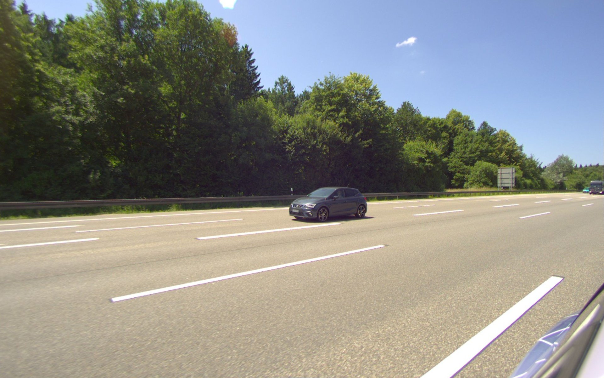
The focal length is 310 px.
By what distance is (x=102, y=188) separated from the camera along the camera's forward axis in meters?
21.0

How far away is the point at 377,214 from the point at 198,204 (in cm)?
1349

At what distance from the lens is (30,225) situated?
11.6m

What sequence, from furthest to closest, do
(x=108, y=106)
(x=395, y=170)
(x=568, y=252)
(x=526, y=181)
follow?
1. (x=526, y=181)
2. (x=395, y=170)
3. (x=108, y=106)
4. (x=568, y=252)

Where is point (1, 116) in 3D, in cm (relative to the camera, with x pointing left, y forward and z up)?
(1713, 1804, 382)

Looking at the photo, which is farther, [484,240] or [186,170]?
[186,170]

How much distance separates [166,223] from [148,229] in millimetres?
1347

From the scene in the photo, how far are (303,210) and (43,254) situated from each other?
914 cm

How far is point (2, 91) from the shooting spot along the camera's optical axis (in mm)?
17371

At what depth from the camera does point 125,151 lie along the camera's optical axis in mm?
23135

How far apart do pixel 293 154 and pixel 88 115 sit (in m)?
16.8

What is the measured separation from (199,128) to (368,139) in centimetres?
2098

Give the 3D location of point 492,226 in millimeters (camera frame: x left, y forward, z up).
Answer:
(-7329, 11744, -1492)

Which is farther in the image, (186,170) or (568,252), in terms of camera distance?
(186,170)

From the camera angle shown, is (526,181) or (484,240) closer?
(484,240)

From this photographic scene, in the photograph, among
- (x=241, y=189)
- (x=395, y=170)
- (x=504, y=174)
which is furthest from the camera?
(x=504, y=174)

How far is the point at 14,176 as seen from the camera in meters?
18.6

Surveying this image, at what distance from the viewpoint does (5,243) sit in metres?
8.06

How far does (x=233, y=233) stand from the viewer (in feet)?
32.2

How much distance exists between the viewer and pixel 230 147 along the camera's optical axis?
2704cm

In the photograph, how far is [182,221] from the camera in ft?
41.1

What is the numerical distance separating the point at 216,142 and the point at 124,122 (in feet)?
21.0

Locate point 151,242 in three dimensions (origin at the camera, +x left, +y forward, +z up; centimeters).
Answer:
(386, 822, -144)
